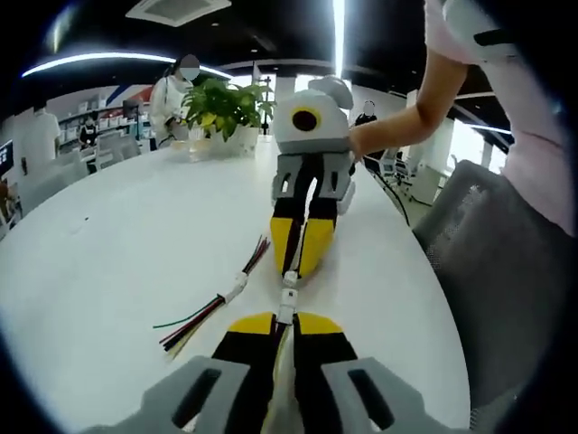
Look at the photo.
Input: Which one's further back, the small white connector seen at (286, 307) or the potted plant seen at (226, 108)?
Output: The potted plant sits farther back.
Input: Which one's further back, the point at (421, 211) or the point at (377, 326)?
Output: The point at (421, 211) sits farther back.
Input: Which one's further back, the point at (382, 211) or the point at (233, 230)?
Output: The point at (382, 211) sits farther back.
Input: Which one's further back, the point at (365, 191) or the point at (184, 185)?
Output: The point at (365, 191) sits farther back.
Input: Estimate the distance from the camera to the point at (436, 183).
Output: 113 inches from the camera.
